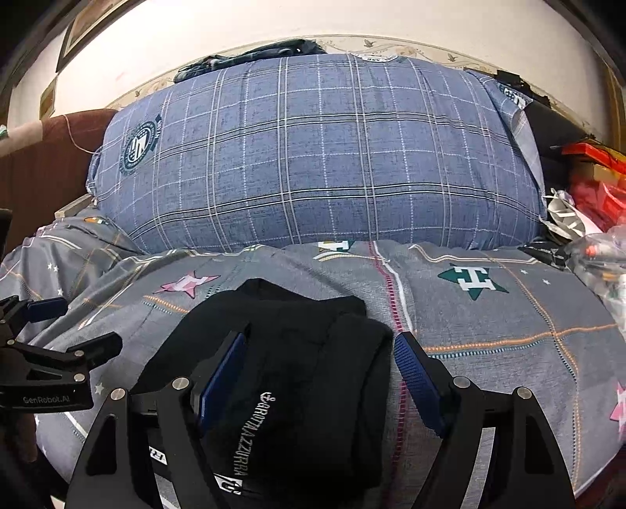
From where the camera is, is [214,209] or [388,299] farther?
[214,209]

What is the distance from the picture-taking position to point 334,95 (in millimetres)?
400

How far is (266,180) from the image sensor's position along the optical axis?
43.8 cm

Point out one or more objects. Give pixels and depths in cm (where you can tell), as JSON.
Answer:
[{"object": "large blue plaid pillow", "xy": [320, 156], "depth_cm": 42.5}, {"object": "bed cover", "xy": [509, 312], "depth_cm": 22.6}, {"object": "plastic bag", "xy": [602, 253]}, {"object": "pants", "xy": [297, 375], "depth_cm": 15.3}]

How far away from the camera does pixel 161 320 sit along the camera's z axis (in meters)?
0.249

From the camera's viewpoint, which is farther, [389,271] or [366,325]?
[389,271]

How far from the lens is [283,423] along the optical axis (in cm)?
12.4

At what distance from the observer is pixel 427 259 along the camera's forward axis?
349 mm

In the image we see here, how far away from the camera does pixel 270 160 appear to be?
0.430 meters

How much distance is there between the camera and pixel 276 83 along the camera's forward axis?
39.9cm

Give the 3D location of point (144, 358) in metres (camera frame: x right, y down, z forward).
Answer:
(-0.188, 0.096, 0.197)

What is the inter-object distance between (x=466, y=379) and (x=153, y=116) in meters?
0.737

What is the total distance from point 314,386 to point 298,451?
0.155ft

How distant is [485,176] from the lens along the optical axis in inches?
15.93

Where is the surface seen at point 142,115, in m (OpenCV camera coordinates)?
(-0.478, -0.417, 0.417)

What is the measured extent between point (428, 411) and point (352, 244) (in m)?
0.397

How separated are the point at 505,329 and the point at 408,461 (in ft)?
0.605
